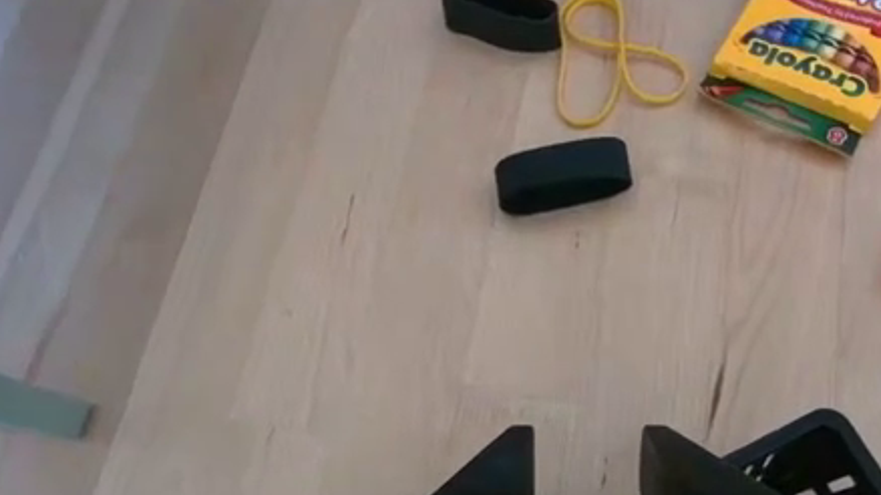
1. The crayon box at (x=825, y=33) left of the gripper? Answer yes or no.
no
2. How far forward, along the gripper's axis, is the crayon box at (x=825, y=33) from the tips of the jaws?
Looking down the gripper's axis, the fingertips are behind the crayon box at (x=825, y=33) by 20.9 cm.
